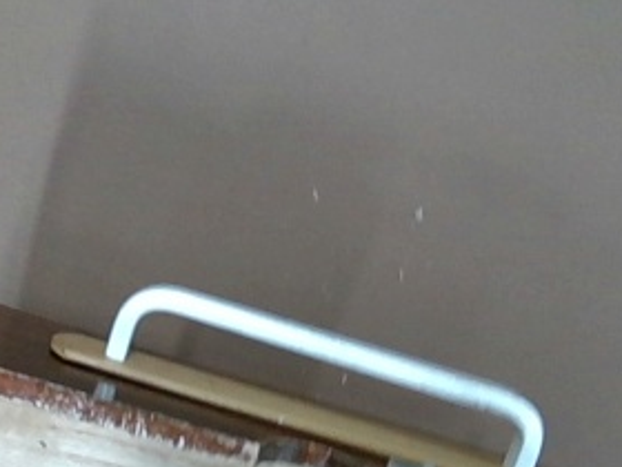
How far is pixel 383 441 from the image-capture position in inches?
12.44

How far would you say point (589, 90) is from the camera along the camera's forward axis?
447 mm

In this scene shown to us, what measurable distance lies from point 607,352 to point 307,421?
226mm

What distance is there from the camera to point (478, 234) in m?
0.456

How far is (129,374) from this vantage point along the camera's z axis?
300 millimetres

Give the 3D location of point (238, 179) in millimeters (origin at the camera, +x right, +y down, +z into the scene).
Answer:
(-37, -27, 446)

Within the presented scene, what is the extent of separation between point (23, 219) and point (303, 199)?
14.6 centimetres

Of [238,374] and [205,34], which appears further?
[238,374]

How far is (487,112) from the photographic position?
44.7 centimetres

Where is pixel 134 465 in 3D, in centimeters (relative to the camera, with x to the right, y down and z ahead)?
(-7.3, 9.6, 34.6)

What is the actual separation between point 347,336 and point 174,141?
137 millimetres

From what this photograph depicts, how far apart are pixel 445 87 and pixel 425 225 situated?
0.226 feet

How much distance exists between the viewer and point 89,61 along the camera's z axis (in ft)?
1.422

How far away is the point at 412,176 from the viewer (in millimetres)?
450

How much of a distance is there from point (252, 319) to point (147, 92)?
0.174 m

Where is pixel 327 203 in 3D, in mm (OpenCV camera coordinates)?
(8, -15, 450)

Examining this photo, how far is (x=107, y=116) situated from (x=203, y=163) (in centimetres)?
5.3

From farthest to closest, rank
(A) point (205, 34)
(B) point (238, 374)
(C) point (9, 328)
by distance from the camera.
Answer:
(B) point (238, 374)
(A) point (205, 34)
(C) point (9, 328)

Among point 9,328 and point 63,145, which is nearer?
point 9,328

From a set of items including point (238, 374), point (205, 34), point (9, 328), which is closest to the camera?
point (9, 328)

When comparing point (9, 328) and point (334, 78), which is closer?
point (9, 328)

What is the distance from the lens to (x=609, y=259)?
46.2cm

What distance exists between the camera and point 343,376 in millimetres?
465
